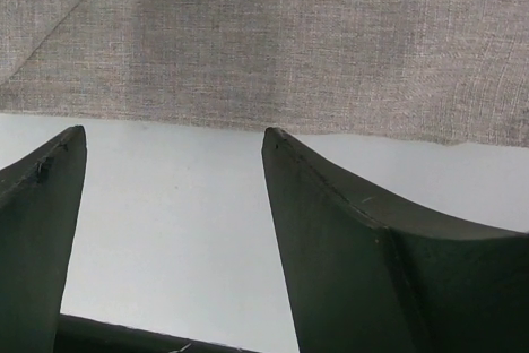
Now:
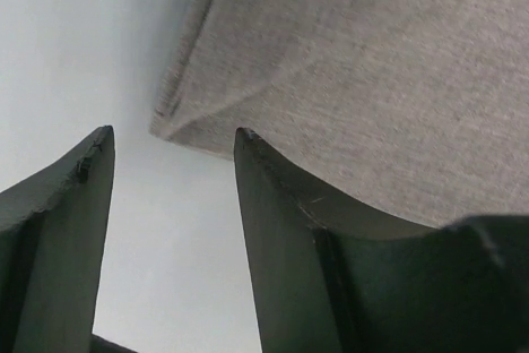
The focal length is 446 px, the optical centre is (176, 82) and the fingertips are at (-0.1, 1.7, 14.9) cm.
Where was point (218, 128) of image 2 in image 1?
[30, 90]
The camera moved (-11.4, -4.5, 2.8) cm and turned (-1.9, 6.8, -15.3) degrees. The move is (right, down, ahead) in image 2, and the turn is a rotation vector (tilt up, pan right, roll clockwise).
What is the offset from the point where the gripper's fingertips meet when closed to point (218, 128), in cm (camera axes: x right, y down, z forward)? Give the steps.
In image 1: (30, 90)
Lens distortion: small
Without the rotation = (30, 90) rotated by (1.9, -6.8, 15.3) degrees = (-26, 27)
Shift in x = -26 - 218 = -244 px
Pixels from centre = -26 - 176 = -202 px
Depth = (focal length · move right - pixels from centre · move ahead) / shift = (446 · (-11.4) - (-202) · 2.8) / (-244) = (-5084.4 - (-565.6)) / (-244) = -4518.8 / (-244) = 18.5 cm
Right of the camera = (x - centre x) · depth / focal length = (218 - 176) · 18.5 / 446 = 1.7 cm
Down from the camera = (y - centre y) · depth / focal length = (128 - 82) · 18.5 / 446 = 1.9 cm
Offset = (right, down, depth) - fingertips = (1.7, 1.9, 18.5) - (-0.1, 1.7, 14.9) = (1.8, 0.2, 3.6) cm
Between the fingers? no
